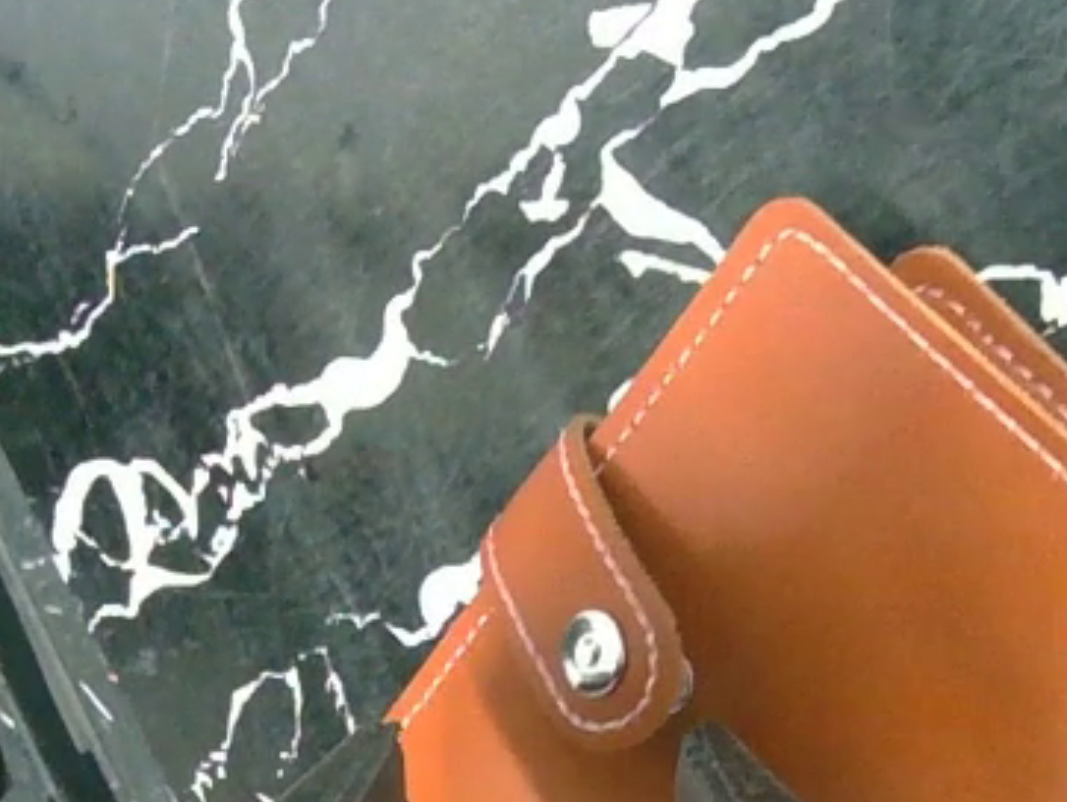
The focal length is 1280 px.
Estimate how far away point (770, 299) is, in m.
0.14
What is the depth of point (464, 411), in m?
0.18
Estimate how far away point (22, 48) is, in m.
0.20
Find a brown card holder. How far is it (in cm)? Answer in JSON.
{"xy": [868, 555], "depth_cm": 13.7}
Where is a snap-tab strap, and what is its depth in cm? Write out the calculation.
Location: (590, 620)
Edges: (528, 480), (640, 740)
Span in pixels = sqrt((640 - 528)**2 + (740 - 480)**2) = 283 px
Real span ~ 3.5 cm
Distance from the camera = focal length * real span / span in pixels = 1280 * 3.5 / 283 = 15.8 cm
